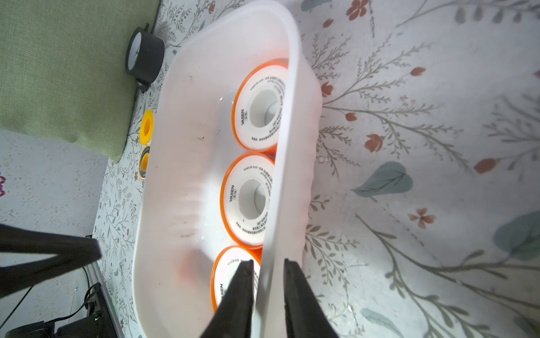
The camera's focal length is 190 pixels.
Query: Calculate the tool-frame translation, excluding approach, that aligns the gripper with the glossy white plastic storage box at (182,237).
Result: 9.8 centimetres to the left, 7.7 centimetres down
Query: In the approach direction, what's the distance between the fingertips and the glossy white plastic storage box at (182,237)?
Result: 9.5 centimetres
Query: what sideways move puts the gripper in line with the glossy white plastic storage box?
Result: 9.8 centimetres to the left
